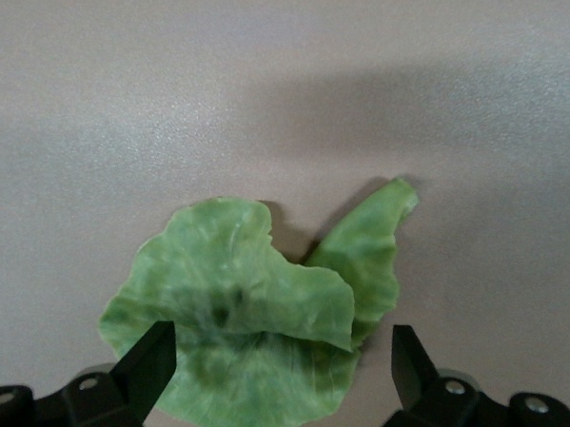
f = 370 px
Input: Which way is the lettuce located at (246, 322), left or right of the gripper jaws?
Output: left
